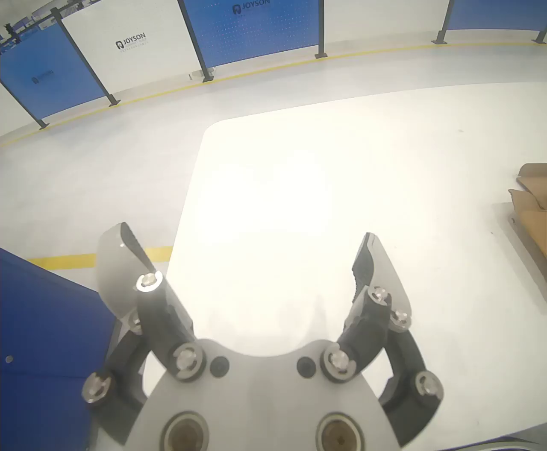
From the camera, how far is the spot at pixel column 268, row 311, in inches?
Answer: About 9.1 inches.
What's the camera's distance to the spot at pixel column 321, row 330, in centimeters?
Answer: Close to 21.2 centimeters.
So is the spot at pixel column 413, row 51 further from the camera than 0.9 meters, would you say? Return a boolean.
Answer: True
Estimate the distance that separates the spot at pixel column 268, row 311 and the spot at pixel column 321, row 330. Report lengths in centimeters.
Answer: Estimated: 6.0 centimeters.
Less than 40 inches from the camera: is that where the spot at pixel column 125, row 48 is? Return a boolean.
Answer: False
